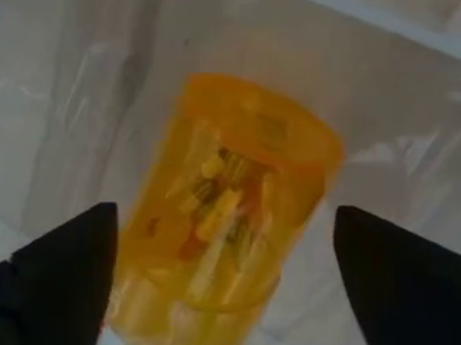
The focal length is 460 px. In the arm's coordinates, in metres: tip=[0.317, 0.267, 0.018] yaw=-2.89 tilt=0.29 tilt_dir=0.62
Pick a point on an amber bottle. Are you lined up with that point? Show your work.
Amber bottle: at (226, 233)
Going straight down, the gripper lands at: (236, 231)
Gap right in the picture ≈ -0.002 m
Gap up in the picture ≈ 0.000 m
Picture right, in the arm's axes = (cos(yaw), sin(yaw)) = (cos(-2.89), sin(-2.89)) = (-0.969, -0.249)
Picture up, in the arm's axes = (-sin(yaw), cos(yaw)) = (0.249, -0.969)
Move = gap right × picture right + gap up × picture up = -0.002 × (-0.969, -0.249) + 0.000 × (0.249, -0.969) = (0.002, 0.000) m
Target = tip + move = (0.317, 0.267) + (0.002, 0.000) = (0.319, 0.267) m
Distance to move = √(0.002² + 0.000²) = 0.002 m
Lined up (within 0.02 m)? 0.002 < 0.02, so yes
